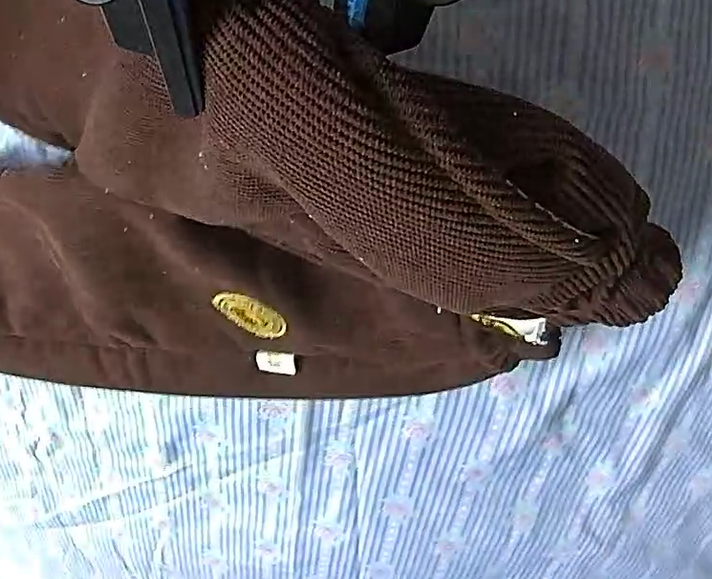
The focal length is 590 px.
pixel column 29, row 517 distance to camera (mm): 562
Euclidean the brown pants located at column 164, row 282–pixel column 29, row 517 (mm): 428
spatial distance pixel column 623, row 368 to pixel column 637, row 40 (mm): 207
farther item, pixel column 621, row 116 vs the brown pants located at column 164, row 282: brown pants located at column 164, row 282
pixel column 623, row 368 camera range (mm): 364
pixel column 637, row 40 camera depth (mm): 271
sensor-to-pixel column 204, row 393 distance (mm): 382
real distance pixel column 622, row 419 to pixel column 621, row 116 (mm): 216
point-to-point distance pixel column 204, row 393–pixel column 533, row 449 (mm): 240
